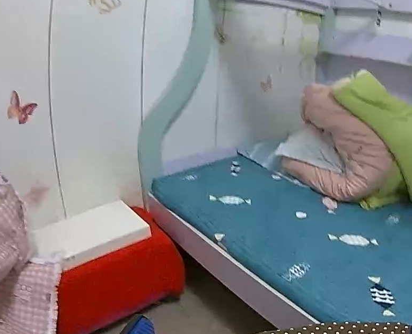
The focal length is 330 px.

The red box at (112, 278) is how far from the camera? 1.11 m
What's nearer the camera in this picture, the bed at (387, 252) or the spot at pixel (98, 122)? the bed at (387, 252)
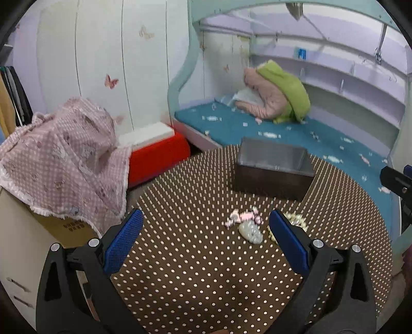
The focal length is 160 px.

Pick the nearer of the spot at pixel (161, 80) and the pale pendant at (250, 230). the pale pendant at (250, 230)
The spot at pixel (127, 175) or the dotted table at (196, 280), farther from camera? the spot at pixel (127, 175)
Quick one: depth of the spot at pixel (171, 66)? 1.21 m
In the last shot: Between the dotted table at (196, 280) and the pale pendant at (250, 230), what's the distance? 0.11 m
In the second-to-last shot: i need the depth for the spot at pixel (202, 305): 1.31 m
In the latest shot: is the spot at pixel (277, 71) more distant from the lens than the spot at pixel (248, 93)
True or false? false
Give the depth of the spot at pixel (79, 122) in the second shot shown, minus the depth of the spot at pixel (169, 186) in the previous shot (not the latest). -0.82 m
